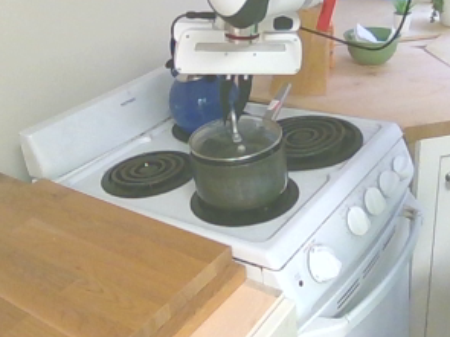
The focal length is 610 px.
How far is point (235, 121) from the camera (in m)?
1.012
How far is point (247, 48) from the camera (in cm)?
94.4
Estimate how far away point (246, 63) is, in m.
0.954
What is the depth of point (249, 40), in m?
0.923
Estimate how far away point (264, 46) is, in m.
0.947
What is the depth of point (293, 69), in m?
0.969
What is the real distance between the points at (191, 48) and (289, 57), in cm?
15.4
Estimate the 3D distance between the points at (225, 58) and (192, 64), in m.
0.050
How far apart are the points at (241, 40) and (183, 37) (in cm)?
8.7
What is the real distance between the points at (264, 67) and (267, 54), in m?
0.023
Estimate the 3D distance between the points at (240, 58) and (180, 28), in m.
0.103
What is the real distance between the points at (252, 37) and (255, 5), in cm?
18.4
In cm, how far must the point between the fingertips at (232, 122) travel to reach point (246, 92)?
6.6
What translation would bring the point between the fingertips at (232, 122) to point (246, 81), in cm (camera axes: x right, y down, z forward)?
2.2, -6.6, -4.8
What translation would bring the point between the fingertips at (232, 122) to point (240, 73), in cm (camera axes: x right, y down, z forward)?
1.3, -7.8, -5.5
